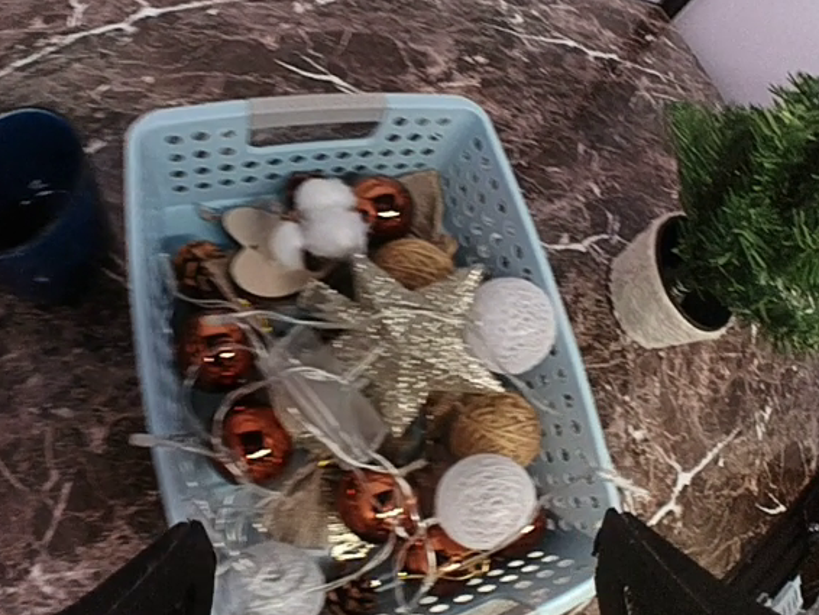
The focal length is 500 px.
Would shifting the dark round cup to the left, in the camera's view, reduce its clearance from the twine ball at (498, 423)?
no
Trimming the image from the top edge downward, which of the twine ball or the dark round cup stays visible longer?
the twine ball
Trimming a strip off just one side edge, which side, left or right, would you crop to cut out the dark round cup but keep the twine ball?
left
